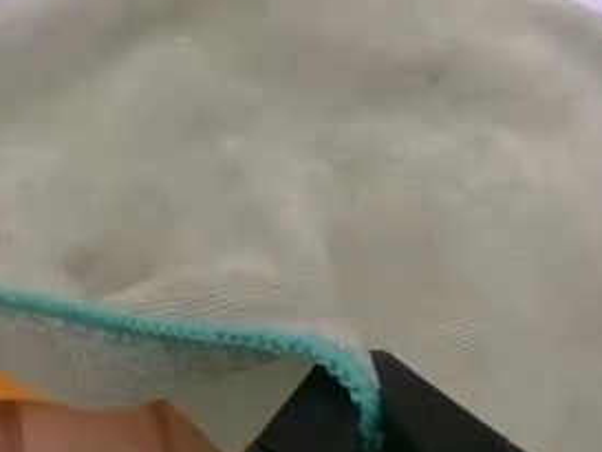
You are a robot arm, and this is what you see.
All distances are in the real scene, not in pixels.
- Measure the straight-line distance from the spot at pixel (x=477, y=320) to the spot at pixel (x=541, y=263). Tell me briefly.
- Best guess: 0.037 metres.
- Where along the depth axis is the spot at pixel (x=541, y=263), counting from the camera? Tell me briefly.
- Roughly 0.270 metres.
- Can you estimate how far the spot at pixel (x=585, y=327) is from the spot at pixel (x=320, y=397)? Tell me briefly.
- Just about 0.204 metres.
- How far off is the spot at pixel (x=574, y=102) from whoever took this picture? Tell me briefly.
- Around 0.308 metres.
